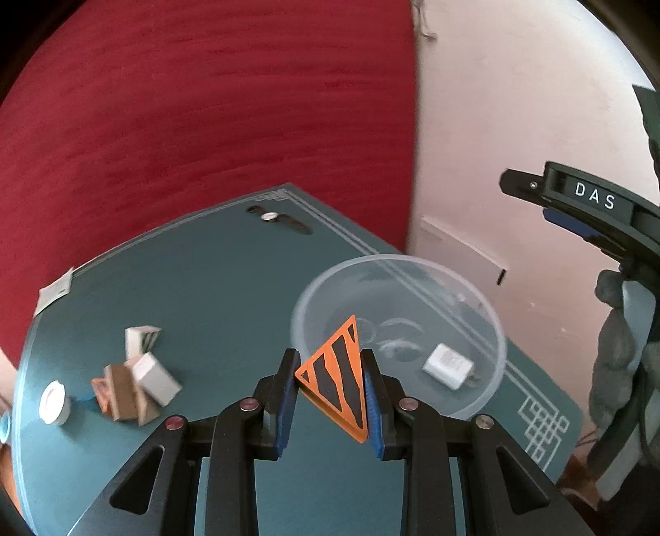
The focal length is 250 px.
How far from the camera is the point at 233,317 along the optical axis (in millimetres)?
292

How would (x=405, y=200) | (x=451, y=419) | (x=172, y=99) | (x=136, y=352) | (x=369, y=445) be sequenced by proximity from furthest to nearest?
1. (x=405, y=200)
2. (x=172, y=99)
3. (x=136, y=352)
4. (x=369, y=445)
5. (x=451, y=419)

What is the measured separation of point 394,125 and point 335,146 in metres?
0.235

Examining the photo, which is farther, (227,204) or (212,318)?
(227,204)

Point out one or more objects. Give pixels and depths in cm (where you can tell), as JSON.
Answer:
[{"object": "paper slip", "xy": [56, 291]}, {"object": "teal bench", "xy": [215, 289], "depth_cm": 33.1}, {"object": "white charger", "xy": [448, 367], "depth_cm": 21.3}, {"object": "wristwatch", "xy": [276, 217], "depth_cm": 46.7}, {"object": "white lid", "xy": [54, 402]}, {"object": "clear bowl", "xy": [491, 318]}]

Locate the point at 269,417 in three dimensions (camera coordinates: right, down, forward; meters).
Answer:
(-0.019, 0.039, 0.070)

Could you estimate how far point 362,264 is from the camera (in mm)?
315

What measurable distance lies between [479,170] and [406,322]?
2.139ft

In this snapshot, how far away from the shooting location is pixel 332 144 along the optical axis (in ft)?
2.066

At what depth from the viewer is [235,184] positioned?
56.4 centimetres

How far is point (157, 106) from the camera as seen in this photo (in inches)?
13.61

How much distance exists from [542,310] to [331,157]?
0.790 metres

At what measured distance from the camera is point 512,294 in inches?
26.71

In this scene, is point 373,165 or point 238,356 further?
point 373,165

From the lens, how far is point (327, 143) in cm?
62.0

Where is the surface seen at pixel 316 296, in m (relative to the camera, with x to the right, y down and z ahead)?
(-0.016, 0.008, 0.276)

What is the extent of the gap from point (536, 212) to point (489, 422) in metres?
0.739

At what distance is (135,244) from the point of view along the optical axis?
44.1cm
